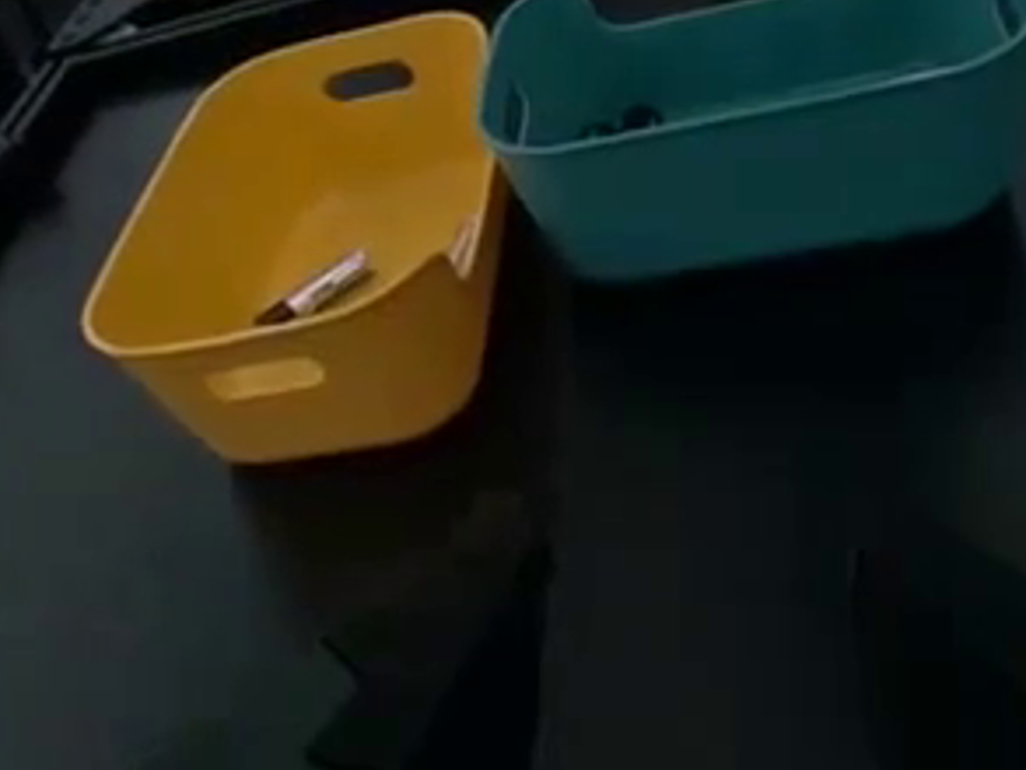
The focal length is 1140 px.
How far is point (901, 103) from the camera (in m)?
0.287
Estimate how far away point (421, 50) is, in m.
0.390
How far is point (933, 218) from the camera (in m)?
0.317
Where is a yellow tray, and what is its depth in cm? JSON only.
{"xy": [323, 166], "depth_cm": 41.4}
